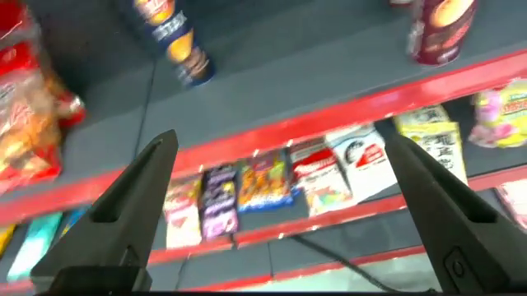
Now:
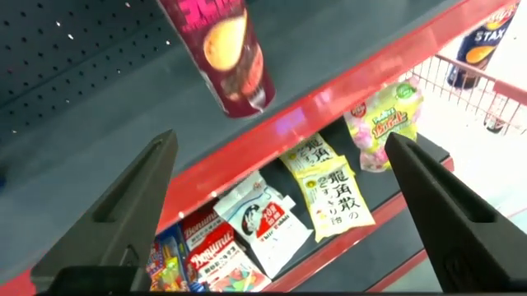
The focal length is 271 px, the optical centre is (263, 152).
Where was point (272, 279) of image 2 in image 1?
[358, 202]
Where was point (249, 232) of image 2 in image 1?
[350, 161]
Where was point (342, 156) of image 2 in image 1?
[455, 123]
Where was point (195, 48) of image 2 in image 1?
[430, 4]
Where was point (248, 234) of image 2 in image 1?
[348, 163]
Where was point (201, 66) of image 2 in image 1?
[423, 18]
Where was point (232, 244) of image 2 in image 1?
[334, 166]
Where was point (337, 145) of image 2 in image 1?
[453, 112]
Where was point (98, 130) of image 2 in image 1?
[286, 46]
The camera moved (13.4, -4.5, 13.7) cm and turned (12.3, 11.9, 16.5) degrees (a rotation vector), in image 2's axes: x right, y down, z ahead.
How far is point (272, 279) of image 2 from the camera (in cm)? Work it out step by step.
Match in image 1: (358, 202)
Lens distortion: small
Corrected for the turn = (358, 202) rotated by (-12.3, -11.9, -16.5) degrees = (321, 238)
Shift in x = 321 − 272 = 49 px
Pixels from centre = 321 − 263 = 58 px
Depth = (focal length × move right − pixels from centre × move ahead) ÷ shift = (271 × 13.4 − 58 × 13.7) ÷ 49 = (3631.4 − 794.6) ÷ 49 = 2836.8 ÷ 49 = 57.9 cm
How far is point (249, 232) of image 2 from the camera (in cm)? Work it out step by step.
Match in image 1: (350, 161)
Lens distortion: small
Corrected for the turn = (350, 161) rotated by (-12.3, -11.9, -16.5) degrees = (300, 201)
Shift in x = 300 − 249 = 51 px
Pixels from centre = 300 − 263 = 37 px
Depth = (focal length × move right − pixels from centre × move ahead) ÷ shift = (271 × 13.4 − 37 × 13.7) ÷ 51 = (3631.4 − 506.9) ÷ 51 = 3124.5 ÷ 51 = 61.3 cm
